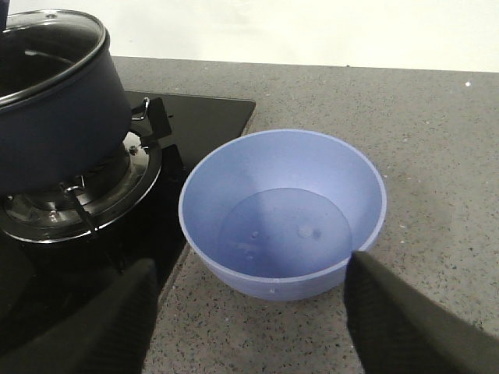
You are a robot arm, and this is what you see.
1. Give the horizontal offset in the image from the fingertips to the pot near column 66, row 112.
Left by 13.6 centimeters
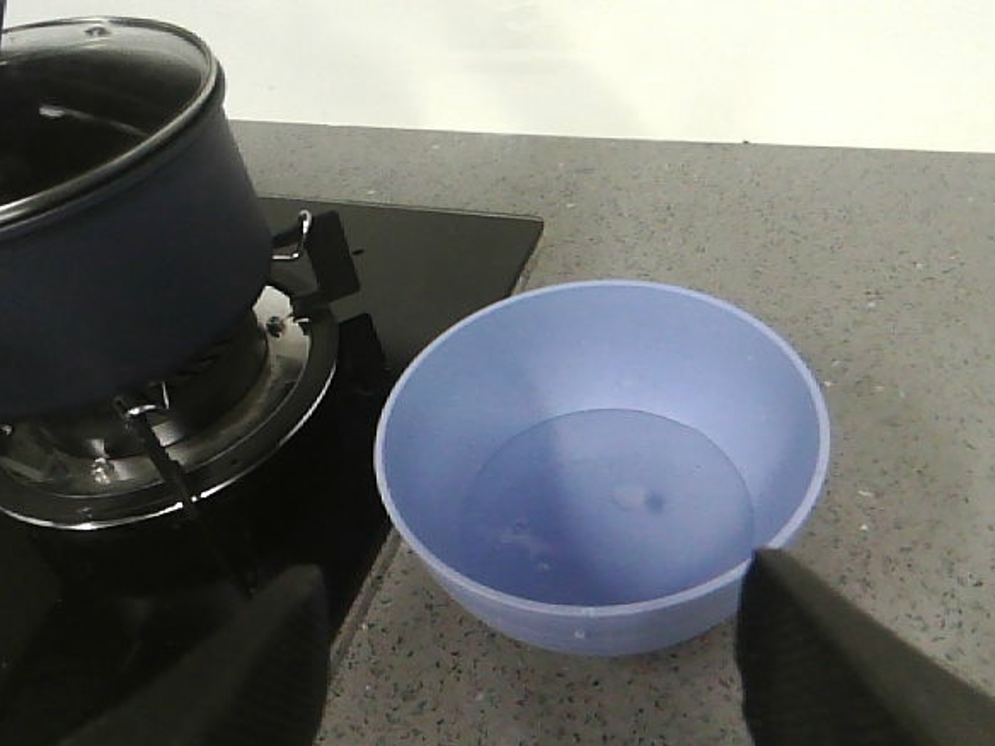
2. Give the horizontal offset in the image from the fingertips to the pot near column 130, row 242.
Left by 13.5 centimeters
